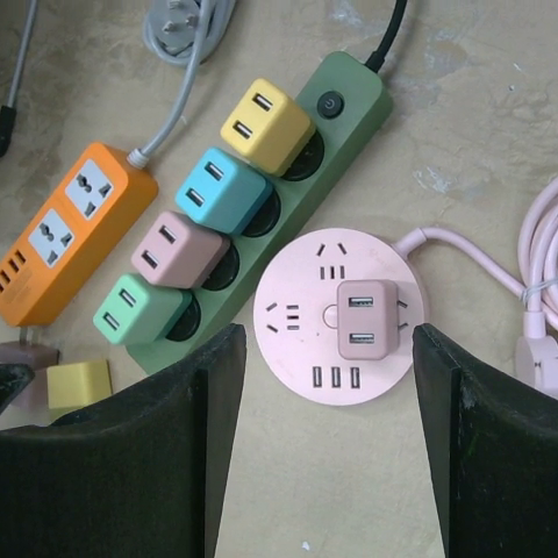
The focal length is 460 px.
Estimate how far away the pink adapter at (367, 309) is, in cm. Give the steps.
Physical span ≈ 3.9 cm
Opposite edges: (367, 280), (367, 359)
Apparent span = 359 − 280 = 79 px
Depth = focal length × physical span / apparent span = 460 × 3.9 / 79 = 22.7 cm
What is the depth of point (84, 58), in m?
0.371
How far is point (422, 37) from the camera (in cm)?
29.3
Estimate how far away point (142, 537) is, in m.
0.073
